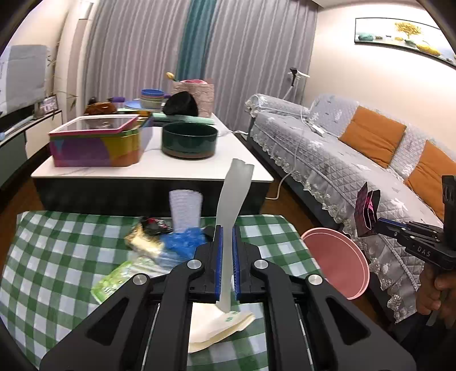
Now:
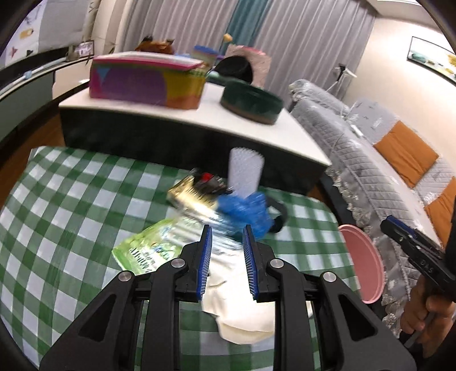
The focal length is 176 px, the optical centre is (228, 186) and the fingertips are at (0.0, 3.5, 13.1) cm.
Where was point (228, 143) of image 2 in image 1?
[170, 186]
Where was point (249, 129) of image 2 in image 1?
[185, 170]
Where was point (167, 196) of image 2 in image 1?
[125, 242]
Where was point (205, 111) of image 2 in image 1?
[145, 162]
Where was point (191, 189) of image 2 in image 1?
[142, 234]
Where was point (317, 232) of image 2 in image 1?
[273, 247]
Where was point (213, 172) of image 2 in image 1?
[161, 214]
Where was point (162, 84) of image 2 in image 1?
[104, 148]
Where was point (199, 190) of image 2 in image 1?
[148, 233]
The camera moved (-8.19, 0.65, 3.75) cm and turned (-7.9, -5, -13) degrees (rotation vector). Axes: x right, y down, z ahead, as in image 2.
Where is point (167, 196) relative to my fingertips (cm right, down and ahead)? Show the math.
Same point in image 1: (125, 242)
Lens distortion: too large to triangulate
Estimated depth ≈ 24.9 cm
Right of the camera ≈ -9.0 cm
Down from the camera ≈ 1.5 cm
From the fingertips = (right, down, depth) - fingertips = (-9.0, 1.5, 24.9) - (0.0, 3.5, 13.1) = (-9.0, -2.0, 11.8) cm
Would closing now pinch that exact spot? no
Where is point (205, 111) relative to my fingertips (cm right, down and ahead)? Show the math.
Same point in image 1: (145, 162)
Lens distortion: too large to triangulate
Estimated depth ≈ 30.8 cm
Right of the camera ≈ -4.3 cm
Down from the camera ≈ -14.1 cm
From the fingertips = (right, down, depth) - fingertips = (-4.3, -14.1, 30.8) - (0.0, 3.5, 13.1) = (-4.3, -17.6, 17.7) cm
Would closing now pinch that exact spot? no
